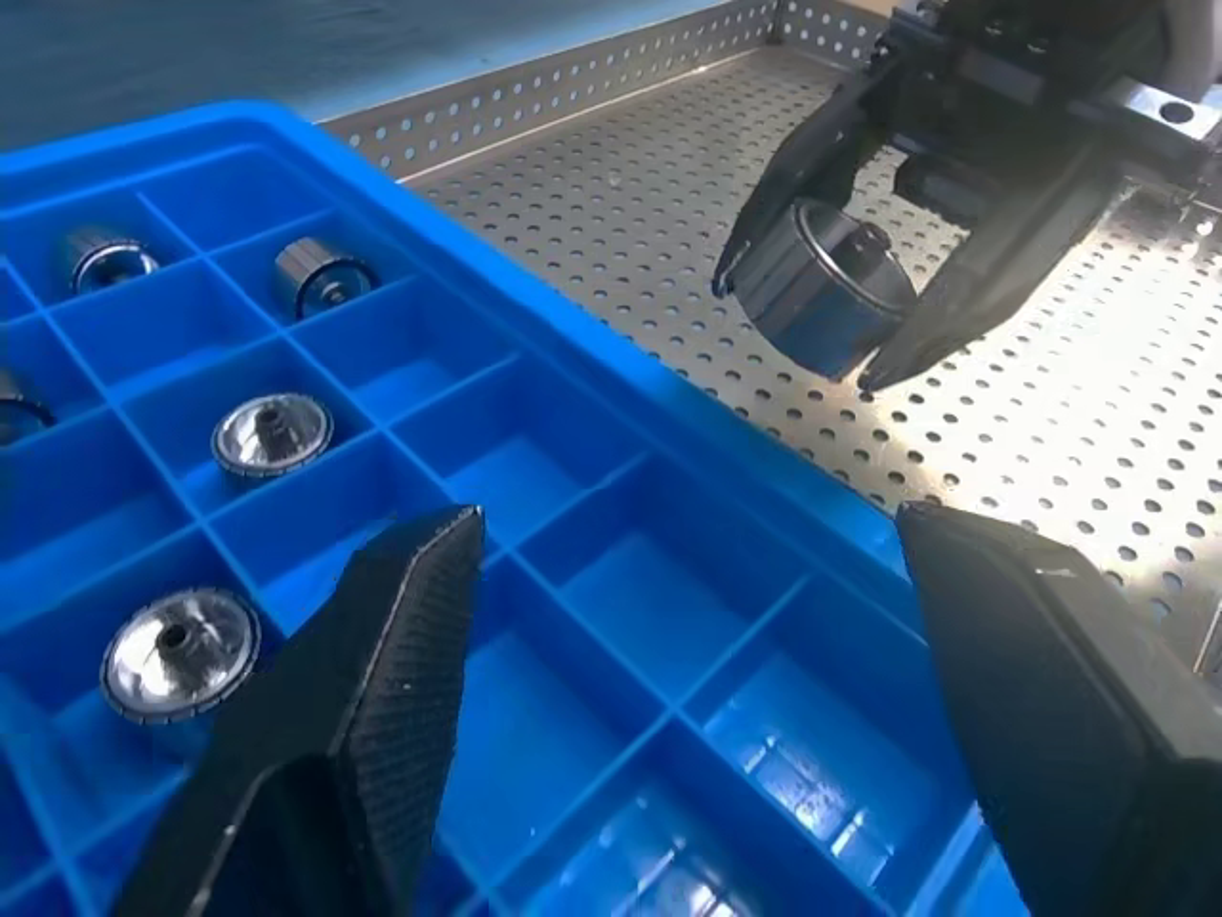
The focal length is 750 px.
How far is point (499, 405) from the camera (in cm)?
23.7
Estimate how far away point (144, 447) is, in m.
0.19
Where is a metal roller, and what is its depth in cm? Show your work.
Location: (319, 277)
Edges: (278, 293), (352, 256)
Size in pixels = sqrt((352 - 278)**2 + (293 - 256)**2) = 83 px
True size ~ 2.9 cm
Depth = focal length * true size / size in pixels = 750 * 2.9 / 83 = 26.2 cm
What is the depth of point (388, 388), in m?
0.26
